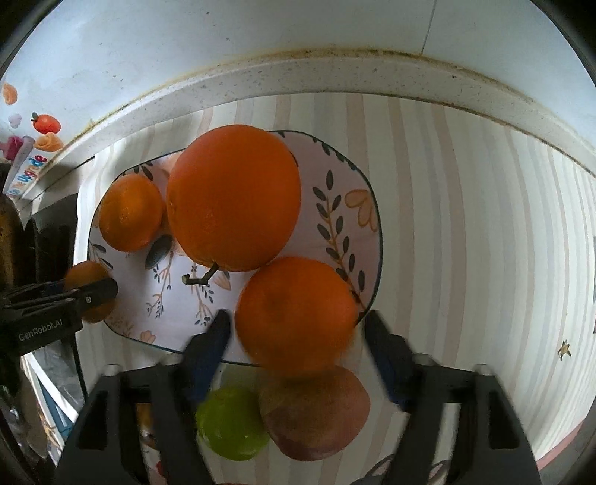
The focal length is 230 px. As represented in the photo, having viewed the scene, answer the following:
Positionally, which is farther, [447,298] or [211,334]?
[447,298]

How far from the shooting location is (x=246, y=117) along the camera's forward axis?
182mm

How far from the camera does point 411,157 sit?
0.16 metres

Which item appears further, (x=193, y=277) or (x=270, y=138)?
(x=193, y=277)

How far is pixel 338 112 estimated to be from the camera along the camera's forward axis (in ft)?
0.55

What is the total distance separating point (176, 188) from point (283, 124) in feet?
0.40

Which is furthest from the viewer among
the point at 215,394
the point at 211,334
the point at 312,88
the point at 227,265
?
the point at 312,88

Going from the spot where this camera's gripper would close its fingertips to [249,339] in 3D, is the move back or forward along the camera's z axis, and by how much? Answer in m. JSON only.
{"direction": "back", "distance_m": 0.026}

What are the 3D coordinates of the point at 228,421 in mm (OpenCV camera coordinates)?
(-44, 109, 116)

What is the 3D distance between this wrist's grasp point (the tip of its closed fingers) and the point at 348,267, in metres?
0.04

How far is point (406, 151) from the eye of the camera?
157mm

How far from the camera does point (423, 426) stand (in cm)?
3.9

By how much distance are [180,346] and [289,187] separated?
0.452 feet

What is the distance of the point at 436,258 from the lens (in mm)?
147

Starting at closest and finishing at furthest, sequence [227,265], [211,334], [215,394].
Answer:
1. [211,334]
2. [227,265]
3. [215,394]

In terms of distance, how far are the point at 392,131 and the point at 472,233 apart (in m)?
0.11

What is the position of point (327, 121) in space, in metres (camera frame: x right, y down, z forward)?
(0.026, -0.111, 0.169)

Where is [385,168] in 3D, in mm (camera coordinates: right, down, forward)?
(68, -66, 159)

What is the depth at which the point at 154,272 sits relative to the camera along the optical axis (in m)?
0.18

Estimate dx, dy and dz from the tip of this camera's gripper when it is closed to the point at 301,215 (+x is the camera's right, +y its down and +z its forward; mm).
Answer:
(3, -64, 29)

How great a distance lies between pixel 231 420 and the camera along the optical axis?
0.383ft

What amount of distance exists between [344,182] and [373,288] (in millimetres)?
69

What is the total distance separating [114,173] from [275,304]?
27.5 centimetres

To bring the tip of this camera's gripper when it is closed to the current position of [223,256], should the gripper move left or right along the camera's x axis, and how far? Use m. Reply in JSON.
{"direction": "left", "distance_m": 0.035}

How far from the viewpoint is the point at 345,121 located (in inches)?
6.57

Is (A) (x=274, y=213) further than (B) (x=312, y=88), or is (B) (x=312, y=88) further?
(B) (x=312, y=88)

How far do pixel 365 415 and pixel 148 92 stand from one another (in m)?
0.34
